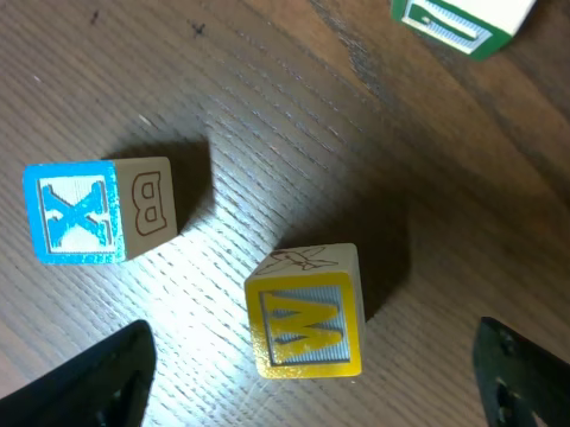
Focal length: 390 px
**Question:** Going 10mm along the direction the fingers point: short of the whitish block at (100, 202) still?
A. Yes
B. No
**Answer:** A

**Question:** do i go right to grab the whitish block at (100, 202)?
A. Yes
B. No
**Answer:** B

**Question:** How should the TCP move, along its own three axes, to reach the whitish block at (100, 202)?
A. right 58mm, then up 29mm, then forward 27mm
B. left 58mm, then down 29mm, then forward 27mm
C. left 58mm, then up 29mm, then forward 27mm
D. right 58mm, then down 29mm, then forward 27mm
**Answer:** C

